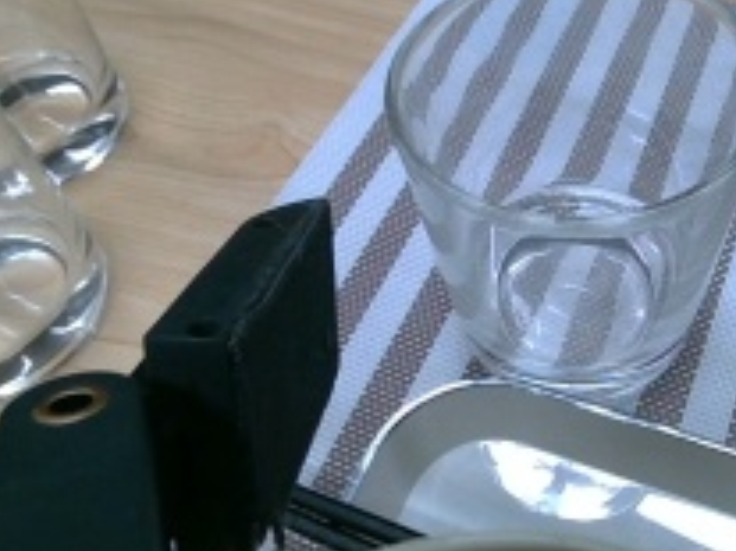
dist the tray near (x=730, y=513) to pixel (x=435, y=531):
3 inches
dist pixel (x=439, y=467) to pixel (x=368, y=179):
4 inches
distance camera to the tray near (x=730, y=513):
7 inches
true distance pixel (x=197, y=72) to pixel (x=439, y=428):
7 inches
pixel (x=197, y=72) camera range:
12 inches
